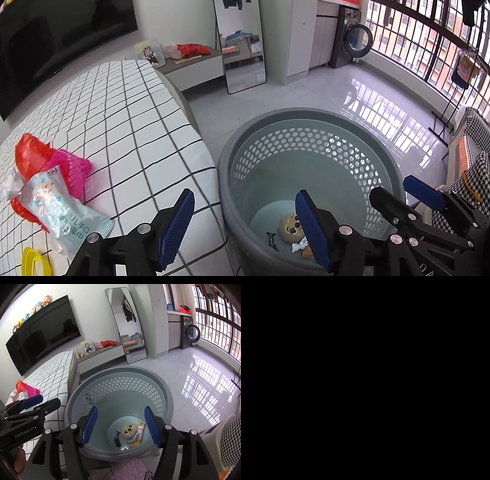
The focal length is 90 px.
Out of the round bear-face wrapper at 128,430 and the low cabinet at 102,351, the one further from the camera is the low cabinet.
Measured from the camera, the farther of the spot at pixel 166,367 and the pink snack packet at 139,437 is the spot at pixel 166,367.
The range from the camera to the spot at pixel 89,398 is 30.0 cm.
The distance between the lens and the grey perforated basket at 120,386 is 33.9 cm.
